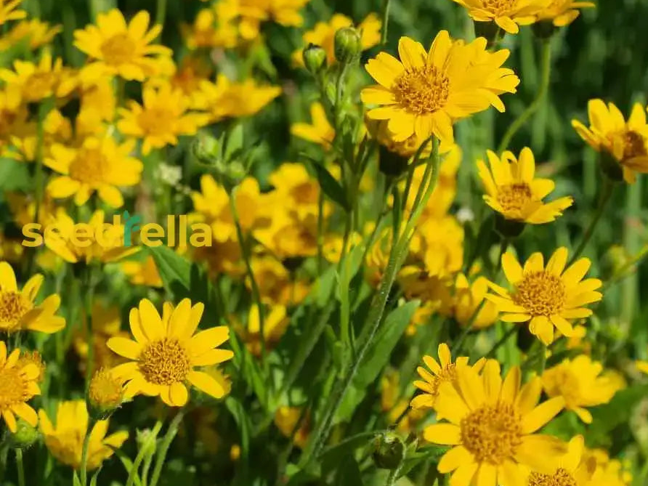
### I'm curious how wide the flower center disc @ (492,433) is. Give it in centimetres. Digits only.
1.7

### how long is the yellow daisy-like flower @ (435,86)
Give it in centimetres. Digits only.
4.6

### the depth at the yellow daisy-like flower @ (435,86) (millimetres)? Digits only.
456

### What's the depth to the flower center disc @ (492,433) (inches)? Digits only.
16.1

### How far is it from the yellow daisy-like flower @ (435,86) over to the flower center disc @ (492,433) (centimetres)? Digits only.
11.1

